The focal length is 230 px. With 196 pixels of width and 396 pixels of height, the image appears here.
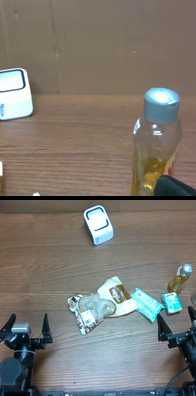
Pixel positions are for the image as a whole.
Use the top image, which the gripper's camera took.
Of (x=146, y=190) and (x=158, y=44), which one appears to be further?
(x=158, y=44)

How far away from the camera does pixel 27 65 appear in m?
0.62

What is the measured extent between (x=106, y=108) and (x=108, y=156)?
0.18 m

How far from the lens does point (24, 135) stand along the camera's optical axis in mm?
456

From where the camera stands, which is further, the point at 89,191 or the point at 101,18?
the point at 101,18

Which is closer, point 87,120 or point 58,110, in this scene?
point 87,120

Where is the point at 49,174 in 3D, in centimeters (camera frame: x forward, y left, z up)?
(35.4, 7.6, -12.2)

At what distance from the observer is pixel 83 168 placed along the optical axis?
370mm

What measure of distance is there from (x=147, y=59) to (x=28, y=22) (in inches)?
12.22

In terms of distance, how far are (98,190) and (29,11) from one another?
45.5cm

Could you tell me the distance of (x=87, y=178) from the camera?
1.152 feet

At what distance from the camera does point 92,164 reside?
1.253 feet

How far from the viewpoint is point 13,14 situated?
567 millimetres

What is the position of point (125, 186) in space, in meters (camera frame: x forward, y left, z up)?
(0.341, -0.038, -0.126)

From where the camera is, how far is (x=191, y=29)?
1.817 feet

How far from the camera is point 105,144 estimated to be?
1.418 ft

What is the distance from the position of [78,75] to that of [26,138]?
245mm
